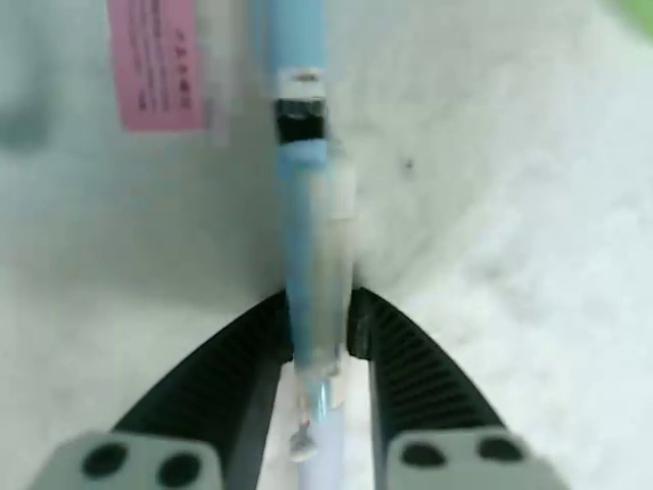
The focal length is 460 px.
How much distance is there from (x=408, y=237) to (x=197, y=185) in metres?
0.065

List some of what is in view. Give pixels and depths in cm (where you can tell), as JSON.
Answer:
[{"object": "pink label", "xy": [154, 61]}, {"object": "blue pen", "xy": [303, 204], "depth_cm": 11.3}]

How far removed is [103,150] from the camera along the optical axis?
0.127 metres

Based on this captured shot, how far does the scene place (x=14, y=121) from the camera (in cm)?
12.2

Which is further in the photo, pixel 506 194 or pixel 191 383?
pixel 506 194

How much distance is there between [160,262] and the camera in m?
0.141

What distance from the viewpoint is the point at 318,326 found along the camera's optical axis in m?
0.128

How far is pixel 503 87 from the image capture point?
0.126m

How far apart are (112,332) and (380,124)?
106 mm

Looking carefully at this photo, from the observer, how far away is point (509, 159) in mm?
135

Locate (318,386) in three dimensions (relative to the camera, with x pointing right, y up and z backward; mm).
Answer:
(-5, -42, -137)

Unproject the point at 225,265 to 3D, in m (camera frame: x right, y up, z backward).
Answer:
(-0.034, -0.006, -0.142)

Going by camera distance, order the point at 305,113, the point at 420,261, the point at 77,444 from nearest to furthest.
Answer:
the point at 77,444, the point at 305,113, the point at 420,261

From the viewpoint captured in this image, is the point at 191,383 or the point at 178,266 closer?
the point at 191,383

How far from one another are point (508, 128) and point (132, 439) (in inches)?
4.67

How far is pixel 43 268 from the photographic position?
0.457 ft

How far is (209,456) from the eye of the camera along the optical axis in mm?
75
